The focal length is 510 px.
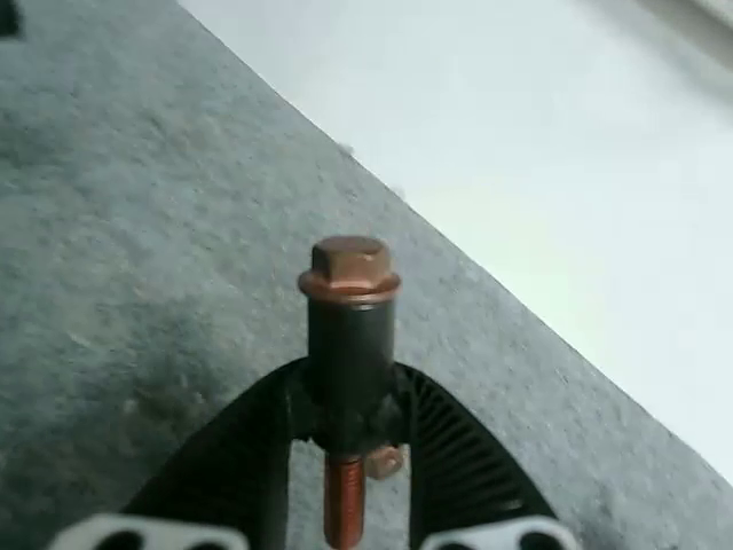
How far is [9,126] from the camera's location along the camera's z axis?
0.25m

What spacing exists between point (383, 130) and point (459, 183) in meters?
0.08

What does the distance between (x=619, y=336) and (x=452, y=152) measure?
7.95 inches

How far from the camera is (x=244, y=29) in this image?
481mm

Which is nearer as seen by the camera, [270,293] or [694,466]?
[270,293]

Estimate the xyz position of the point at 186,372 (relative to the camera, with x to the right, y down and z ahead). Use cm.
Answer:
(-7.7, 3.9, 20.5)

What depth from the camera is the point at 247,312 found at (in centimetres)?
25.0

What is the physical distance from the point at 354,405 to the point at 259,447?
2.2 cm

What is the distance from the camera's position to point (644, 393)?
42.5 centimetres

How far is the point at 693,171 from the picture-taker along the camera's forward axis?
0.36 meters

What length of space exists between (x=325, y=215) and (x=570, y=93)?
0.20 meters

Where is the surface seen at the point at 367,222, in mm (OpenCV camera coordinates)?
(-9, -40, 390)

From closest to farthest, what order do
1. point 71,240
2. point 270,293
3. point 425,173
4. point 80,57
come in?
point 71,240 < point 270,293 < point 80,57 < point 425,173

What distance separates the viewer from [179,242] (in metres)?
0.26

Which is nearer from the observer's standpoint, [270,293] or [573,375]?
[270,293]

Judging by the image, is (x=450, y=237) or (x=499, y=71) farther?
(x=450, y=237)

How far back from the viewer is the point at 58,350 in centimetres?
18.3

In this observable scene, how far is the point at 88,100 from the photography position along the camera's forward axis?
11.93 inches

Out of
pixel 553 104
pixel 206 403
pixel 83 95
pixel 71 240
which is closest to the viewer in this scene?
pixel 206 403

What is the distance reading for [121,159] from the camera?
0.28 meters

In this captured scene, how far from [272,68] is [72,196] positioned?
28.8 cm

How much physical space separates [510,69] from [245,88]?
0.715ft

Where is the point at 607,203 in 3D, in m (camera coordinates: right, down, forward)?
(0.174, -0.055, 0.394)
